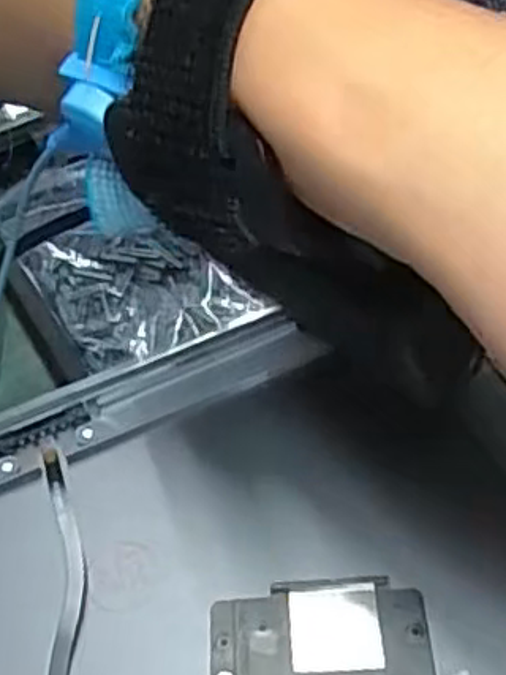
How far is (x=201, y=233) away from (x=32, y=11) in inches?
3.39

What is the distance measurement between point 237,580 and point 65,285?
281mm

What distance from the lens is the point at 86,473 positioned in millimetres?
203

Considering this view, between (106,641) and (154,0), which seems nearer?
(154,0)

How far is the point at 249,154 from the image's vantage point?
0.138m

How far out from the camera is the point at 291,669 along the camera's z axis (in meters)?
0.171

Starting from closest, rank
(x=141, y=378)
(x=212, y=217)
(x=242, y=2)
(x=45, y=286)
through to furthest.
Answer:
(x=242, y=2) → (x=212, y=217) → (x=141, y=378) → (x=45, y=286)

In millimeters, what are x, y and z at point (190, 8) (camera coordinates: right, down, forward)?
(-10, -51, 135)

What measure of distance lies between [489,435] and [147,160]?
9.5 cm

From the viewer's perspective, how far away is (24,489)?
20.1cm

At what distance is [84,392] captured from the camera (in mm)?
208

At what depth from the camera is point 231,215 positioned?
14.6 centimetres

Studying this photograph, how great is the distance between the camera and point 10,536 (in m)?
0.194

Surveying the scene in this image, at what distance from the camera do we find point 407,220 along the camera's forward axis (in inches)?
4.65

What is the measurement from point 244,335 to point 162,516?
0.046 m

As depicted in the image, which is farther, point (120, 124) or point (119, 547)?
point (119, 547)

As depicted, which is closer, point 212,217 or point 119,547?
point 212,217

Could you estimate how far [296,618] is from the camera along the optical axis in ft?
0.574

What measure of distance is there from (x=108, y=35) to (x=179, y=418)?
0.093m

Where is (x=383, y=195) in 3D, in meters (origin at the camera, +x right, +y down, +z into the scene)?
(0.017, -0.019, 0.119)

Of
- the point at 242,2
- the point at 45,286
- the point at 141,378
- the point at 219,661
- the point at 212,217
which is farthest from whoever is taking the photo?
the point at 45,286

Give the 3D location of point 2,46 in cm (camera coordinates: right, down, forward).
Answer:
(-6.2, -7.2, 21.5)
